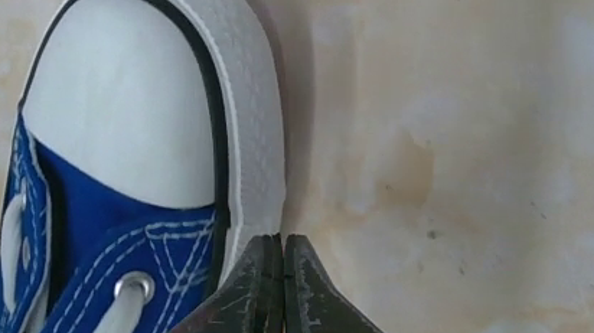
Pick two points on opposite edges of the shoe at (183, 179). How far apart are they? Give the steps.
Actual span ≈ 7.9 cm
Endpoints: (12, 150), (283, 197)
Apparent span = √((283 - 12)² + (197 - 150)²) = 275 px
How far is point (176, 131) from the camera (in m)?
0.148
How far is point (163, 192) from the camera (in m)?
0.150
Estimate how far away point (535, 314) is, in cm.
15.4
